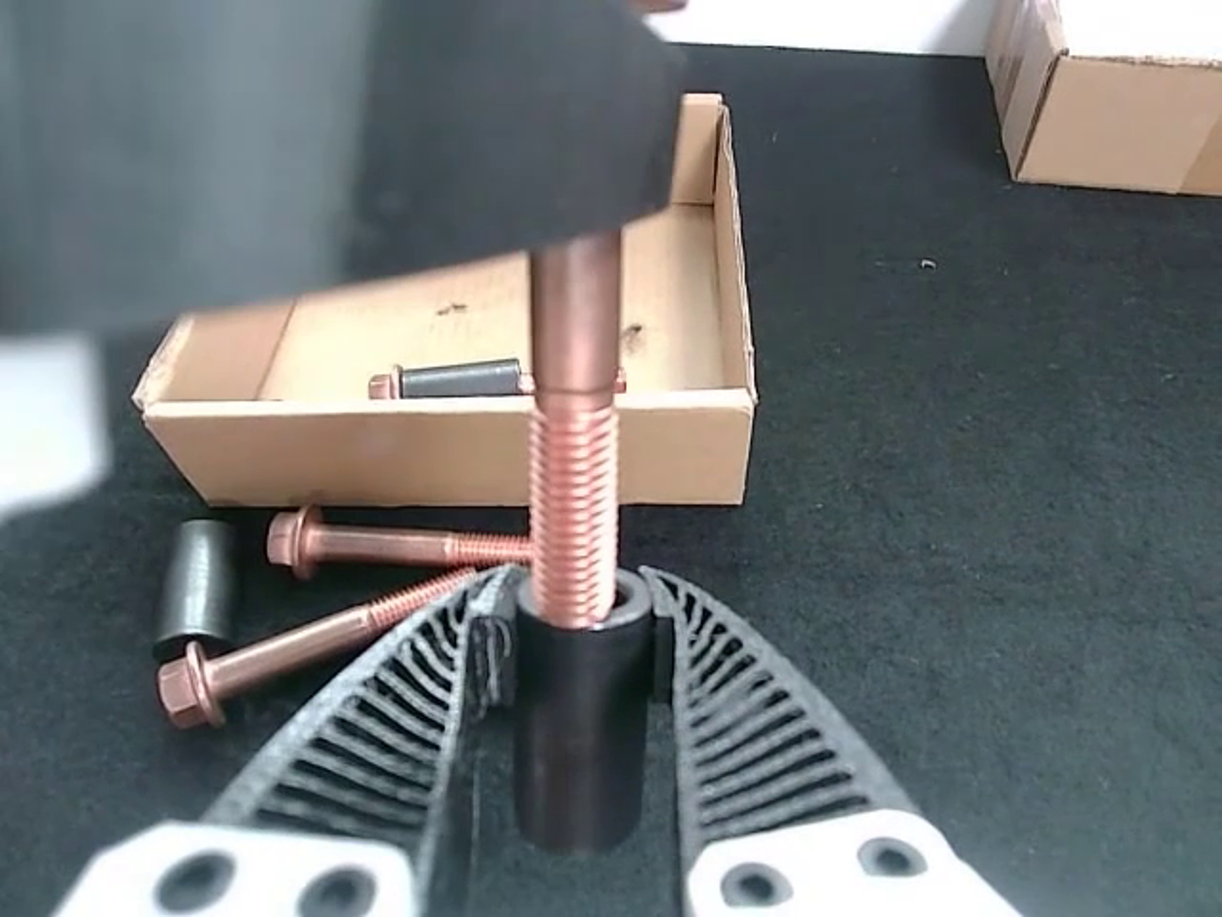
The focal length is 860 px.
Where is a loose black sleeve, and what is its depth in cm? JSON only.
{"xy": [195, 583], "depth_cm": 21.8}
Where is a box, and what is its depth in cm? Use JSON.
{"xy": [461, 453], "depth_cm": 22.6}
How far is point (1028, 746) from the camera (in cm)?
19.9
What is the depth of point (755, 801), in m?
0.087
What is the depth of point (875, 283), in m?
0.311
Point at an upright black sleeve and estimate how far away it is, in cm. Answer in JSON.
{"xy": [583, 736], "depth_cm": 11.9}
